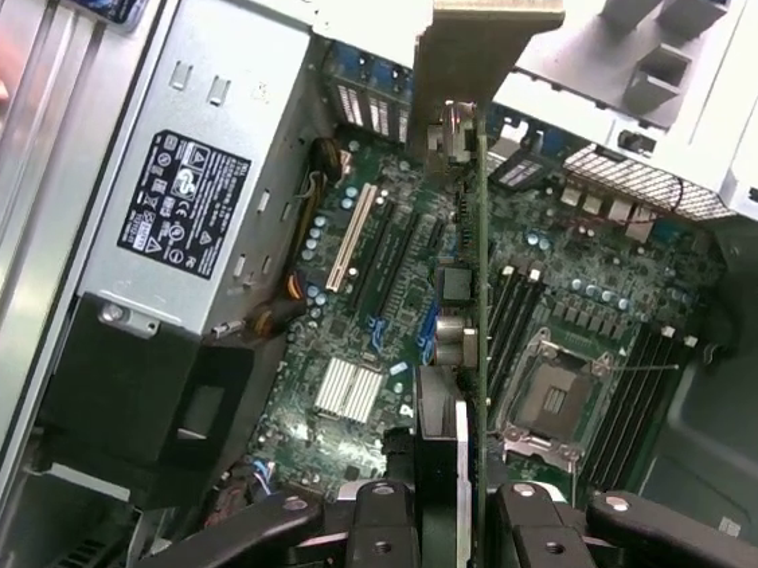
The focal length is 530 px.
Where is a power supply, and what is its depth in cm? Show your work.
Position in the image: (184, 207)
Edges: (166, 322), (266, 15)
Span in pixels = sqrt((266 - 166)**2 + (322 - 15)**2) = 323 px
Real span ~ 16.3 cm
Distance from the camera = focal length * real span / span in pixels = 530 * 16.3 / 323 = 26.7 cm
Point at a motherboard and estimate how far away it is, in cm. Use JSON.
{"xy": [574, 316], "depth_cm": 41.9}
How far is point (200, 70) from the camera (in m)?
0.26
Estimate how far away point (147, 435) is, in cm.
27.0
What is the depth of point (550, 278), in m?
0.42
